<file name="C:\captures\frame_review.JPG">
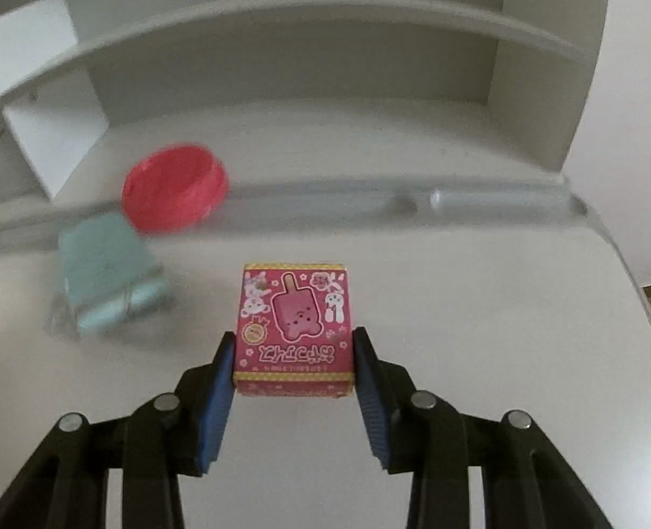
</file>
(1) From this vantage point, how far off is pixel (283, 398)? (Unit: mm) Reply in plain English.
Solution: Roughly 112 mm.
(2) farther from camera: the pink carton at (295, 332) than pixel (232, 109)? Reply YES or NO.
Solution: NO
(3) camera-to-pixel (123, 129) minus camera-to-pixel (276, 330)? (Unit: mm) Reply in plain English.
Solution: Pixel (123, 129) is farther by 181 mm.
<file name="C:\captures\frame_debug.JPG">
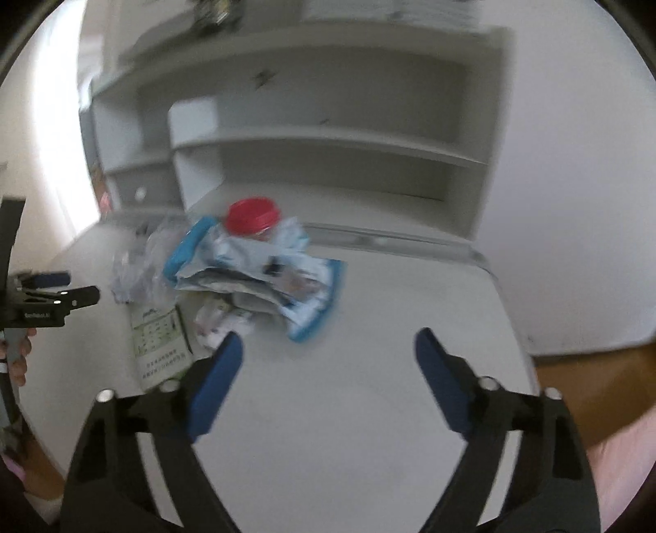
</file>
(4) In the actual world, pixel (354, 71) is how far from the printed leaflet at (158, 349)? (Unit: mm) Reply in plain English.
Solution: ~496 mm
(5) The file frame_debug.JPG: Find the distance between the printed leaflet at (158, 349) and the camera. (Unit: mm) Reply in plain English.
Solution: Roughly 185 mm.
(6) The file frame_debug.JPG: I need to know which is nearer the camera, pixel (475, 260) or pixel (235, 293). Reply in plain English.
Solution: Pixel (235, 293) is closer.
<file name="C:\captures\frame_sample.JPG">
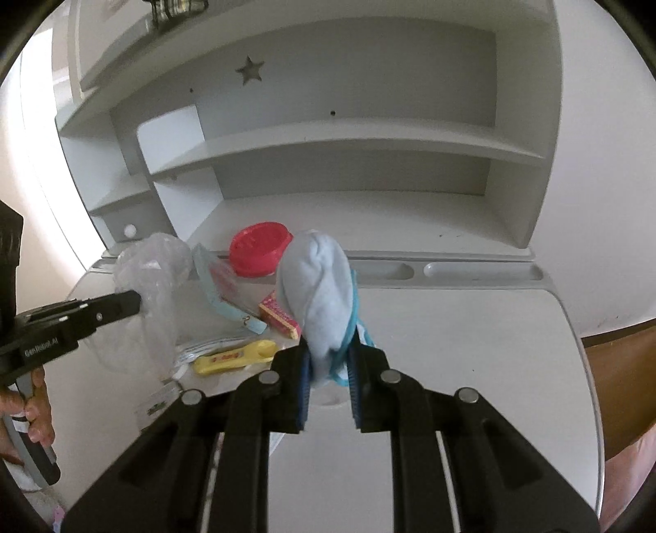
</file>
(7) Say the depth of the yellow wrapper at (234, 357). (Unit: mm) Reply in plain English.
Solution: 177 mm, roughly.
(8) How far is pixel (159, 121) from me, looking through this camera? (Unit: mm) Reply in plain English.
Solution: About 254 mm.
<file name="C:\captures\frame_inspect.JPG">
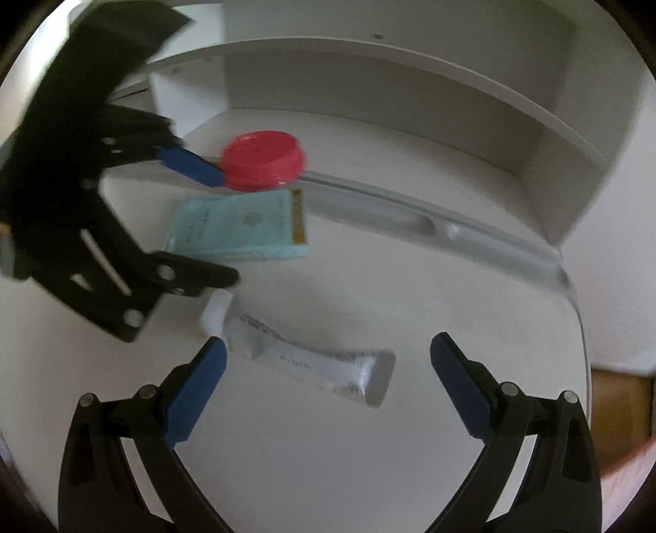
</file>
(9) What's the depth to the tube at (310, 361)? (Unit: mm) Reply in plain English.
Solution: Its depth is about 117 mm.
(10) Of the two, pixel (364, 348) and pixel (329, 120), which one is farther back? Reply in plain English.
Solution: My answer is pixel (329, 120).
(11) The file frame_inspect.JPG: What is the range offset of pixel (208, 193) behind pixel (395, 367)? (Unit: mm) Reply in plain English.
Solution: by 71 mm
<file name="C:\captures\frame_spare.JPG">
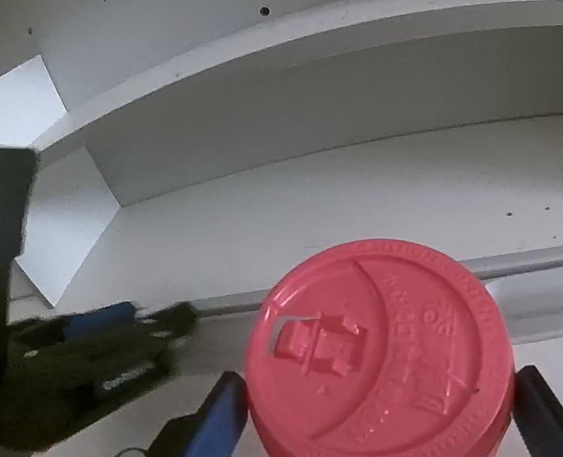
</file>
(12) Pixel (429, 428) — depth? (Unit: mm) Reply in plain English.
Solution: It's 82 mm away.
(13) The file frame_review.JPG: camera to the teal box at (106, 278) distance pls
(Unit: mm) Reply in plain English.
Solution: I'd say 152 mm.
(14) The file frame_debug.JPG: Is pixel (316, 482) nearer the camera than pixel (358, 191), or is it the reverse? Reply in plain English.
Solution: That's pixel (316, 482).
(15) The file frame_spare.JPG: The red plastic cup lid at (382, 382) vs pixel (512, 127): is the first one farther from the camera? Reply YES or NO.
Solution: NO
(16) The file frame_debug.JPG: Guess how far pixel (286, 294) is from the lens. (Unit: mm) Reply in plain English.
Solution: Close to 210 mm.
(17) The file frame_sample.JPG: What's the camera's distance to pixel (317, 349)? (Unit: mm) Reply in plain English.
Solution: About 91 mm.
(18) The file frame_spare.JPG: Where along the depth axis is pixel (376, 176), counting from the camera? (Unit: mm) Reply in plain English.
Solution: Maybe 285 mm.
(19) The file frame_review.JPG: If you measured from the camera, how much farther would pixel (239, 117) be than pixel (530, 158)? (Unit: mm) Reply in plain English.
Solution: It's 56 mm farther away.
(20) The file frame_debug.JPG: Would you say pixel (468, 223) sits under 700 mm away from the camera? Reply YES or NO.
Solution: YES
